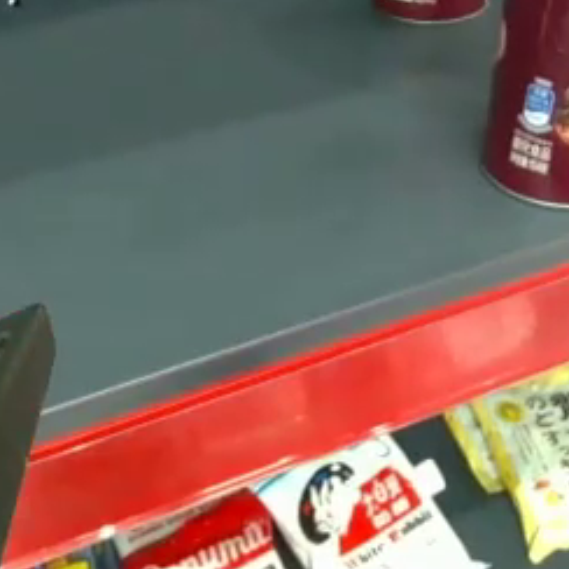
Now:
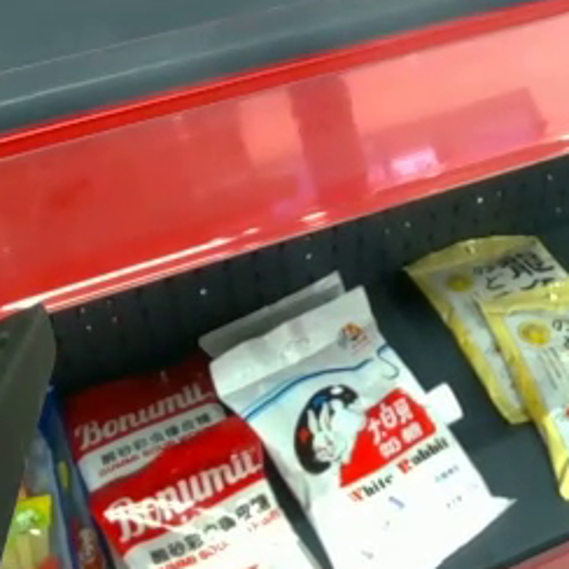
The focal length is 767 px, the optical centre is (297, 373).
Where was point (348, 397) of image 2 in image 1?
[345, 474]
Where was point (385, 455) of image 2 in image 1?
[377, 526]
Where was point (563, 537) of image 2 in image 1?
out of view
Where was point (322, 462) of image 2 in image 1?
[323, 533]
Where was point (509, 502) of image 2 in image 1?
[485, 566]
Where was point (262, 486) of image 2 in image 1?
[271, 556]
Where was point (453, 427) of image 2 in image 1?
[437, 499]
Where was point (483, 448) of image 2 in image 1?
[464, 517]
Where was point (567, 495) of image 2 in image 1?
[536, 560]
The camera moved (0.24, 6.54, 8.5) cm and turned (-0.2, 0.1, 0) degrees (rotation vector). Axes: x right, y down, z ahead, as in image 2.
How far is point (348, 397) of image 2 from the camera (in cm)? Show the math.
Same point in image 1: (345, 474)
Lens distortion: small
With the camera's turn undone = (345, 474) rotated by (0.2, -0.1, 0) degrees = (344, 471)
Disparity in y = 471 - 397 = 74 px
Pixels from centre = 471 - 373 = 98 px
Depth = (focal length · move down - pixels from centre · move ahead) / disparity = (767 · 6.54 - 98 · 8.5) / 74 = (5016.18 - 833) / 74 = 4183.18 / 74 = 56.5 cm
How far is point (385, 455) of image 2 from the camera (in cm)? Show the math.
Same point in image 1: (377, 526)
Lens distortion: small
With the camera's turn undone = (377, 526) rotated by (0.2, -0.1, 0) degrees = (376, 523)
Disparity in y = 523 - 455 = 68 px
Pixels from centre = 523 - 373 = 150 px
Depth = (focal length · move down - pixels from centre · move ahead) / disparity = (767 · 6.54 - 150 · 8.5) / 68 = (5016.18 - 1275) / 68 = 3741.18 / 68 = 55.0 cm
